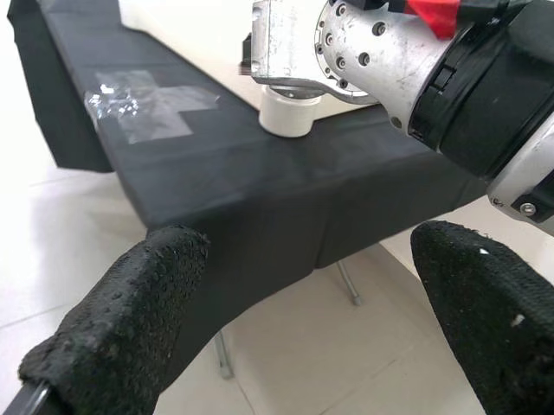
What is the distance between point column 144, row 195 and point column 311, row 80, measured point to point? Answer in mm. 150 millimetres.
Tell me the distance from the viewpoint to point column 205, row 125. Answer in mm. 356 millimetres.
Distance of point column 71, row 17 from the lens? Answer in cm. 56.5 centimetres.
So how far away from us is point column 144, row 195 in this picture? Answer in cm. 26.5 centimetres.
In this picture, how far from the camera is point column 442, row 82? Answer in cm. 13.8 centimetres.
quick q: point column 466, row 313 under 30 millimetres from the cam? Nope.
